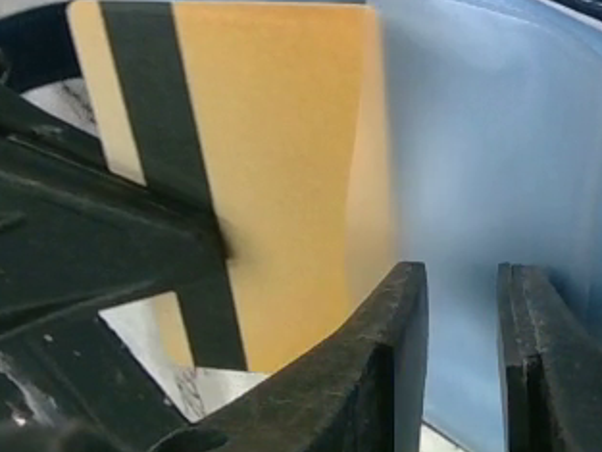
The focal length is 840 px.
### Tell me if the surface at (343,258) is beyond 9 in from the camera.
No

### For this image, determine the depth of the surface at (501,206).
Estimated at 5.6 in.

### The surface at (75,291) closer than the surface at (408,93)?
No

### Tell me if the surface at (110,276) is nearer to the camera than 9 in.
Yes

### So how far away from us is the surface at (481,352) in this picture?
Around 6.2 in.

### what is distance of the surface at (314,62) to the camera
5.8 in.

